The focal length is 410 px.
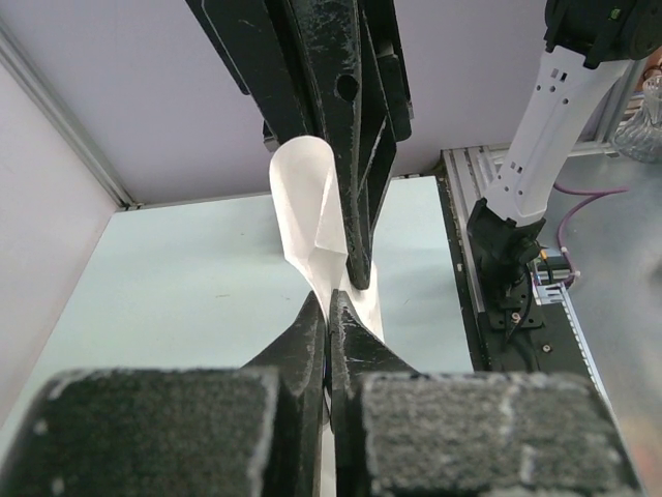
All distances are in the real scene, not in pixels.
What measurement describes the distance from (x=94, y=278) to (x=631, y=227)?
95.3cm

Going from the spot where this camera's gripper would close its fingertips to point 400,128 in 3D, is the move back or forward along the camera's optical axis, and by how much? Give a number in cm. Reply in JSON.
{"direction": "forward", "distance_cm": 5.3}

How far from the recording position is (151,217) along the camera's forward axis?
86.5 centimetres

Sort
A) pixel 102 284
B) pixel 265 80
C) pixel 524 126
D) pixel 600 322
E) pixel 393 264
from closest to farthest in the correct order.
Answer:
pixel 265 80 → pixel 524 126 → pixel 600 322 → pixel 393 264 → pixel 102 284

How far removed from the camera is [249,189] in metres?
0.923

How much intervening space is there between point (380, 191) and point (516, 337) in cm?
44.1

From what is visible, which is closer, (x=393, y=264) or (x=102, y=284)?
(x=393, y=264)

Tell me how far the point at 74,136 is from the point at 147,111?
0.550 feet

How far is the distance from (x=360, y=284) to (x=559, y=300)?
510 millimetres

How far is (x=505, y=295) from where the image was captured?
58.3 centimetres

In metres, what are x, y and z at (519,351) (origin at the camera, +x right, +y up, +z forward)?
(0.249, -0.134, 0.540)

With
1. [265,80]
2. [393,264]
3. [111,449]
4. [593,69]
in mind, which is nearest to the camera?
[111,449]

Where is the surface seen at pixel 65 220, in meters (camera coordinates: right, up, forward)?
(-0.523, 0.061, 0.778)

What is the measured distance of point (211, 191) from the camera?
93.0 centimetres

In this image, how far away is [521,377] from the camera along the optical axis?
0.035 metres

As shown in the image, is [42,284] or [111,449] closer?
[111,449]

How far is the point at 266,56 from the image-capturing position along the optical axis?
0.459 feet

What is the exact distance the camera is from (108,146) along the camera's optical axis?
84.6 centimetres

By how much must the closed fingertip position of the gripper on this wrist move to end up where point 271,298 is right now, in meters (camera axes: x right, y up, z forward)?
(-0.103, -0.061, 0.525)

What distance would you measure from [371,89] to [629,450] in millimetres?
513

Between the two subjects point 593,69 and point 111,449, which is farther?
point 593,69

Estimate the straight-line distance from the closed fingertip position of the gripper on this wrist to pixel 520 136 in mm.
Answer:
389

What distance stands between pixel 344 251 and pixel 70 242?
826 millimetres

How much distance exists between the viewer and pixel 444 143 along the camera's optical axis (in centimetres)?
81.7

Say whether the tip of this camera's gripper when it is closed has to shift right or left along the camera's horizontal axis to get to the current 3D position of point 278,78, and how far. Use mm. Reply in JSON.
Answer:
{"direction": "left", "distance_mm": 18}

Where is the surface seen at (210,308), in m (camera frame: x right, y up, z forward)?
(-0.211, -0.096, 0.685)

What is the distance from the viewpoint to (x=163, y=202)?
0.964 meters
